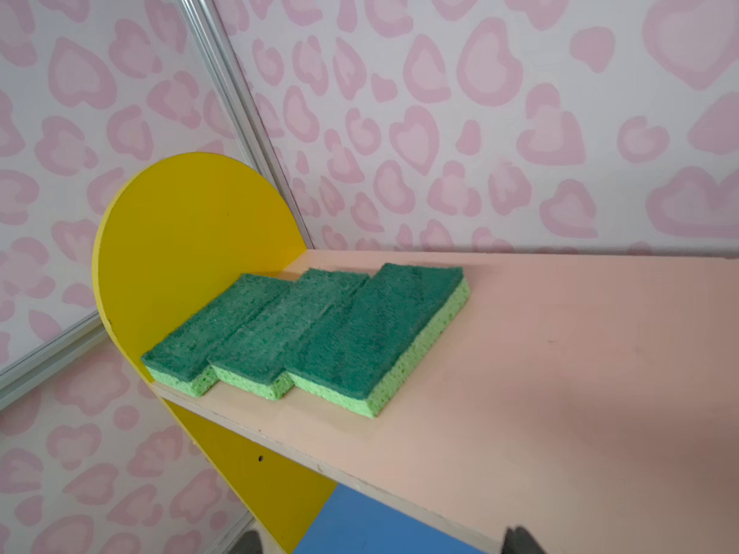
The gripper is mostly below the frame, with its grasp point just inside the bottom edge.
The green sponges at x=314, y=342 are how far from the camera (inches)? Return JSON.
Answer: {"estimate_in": 10.5}
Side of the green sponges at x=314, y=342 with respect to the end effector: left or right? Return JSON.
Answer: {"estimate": "left"}
